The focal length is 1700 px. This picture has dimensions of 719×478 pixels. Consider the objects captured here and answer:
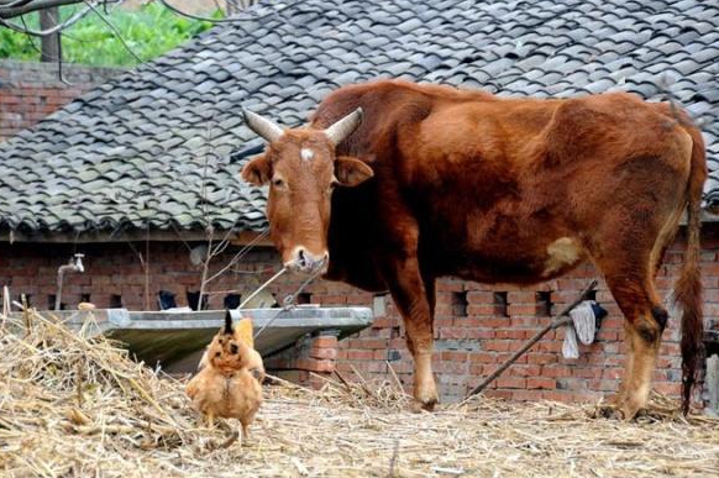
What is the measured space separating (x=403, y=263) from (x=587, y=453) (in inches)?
83.4

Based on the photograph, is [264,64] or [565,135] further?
[264,64]

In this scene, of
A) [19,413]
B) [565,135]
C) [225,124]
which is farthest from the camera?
[225,124]

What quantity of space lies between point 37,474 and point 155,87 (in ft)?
38.8

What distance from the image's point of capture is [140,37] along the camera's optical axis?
29153 mm

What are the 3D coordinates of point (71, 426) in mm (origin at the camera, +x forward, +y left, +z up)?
(7132, 1212, -789)

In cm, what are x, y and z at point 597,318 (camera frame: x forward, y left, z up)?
(1298, -182, -60)

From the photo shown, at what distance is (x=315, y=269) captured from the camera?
8.92m

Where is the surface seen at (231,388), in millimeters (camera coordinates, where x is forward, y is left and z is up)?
(7169, 540, -631)

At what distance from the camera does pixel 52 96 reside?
64.0ft

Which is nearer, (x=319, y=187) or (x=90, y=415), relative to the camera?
(x=90, y=415)

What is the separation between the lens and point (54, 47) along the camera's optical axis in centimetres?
2407

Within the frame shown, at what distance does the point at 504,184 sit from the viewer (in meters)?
9.14

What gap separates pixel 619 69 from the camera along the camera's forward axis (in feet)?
46.6

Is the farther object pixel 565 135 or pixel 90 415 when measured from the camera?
pixel 565 135

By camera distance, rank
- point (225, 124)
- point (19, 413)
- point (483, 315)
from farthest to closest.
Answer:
point (225, 124)
point (483, 315)
point (19, 413)

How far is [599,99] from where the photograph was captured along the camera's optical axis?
9121 millimetres

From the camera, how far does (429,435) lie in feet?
26.1

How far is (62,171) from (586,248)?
28.7 ft

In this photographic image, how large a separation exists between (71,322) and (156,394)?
1.32m

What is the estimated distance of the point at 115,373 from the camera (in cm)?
770

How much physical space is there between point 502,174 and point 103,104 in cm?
966

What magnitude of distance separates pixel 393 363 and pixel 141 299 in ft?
9.62
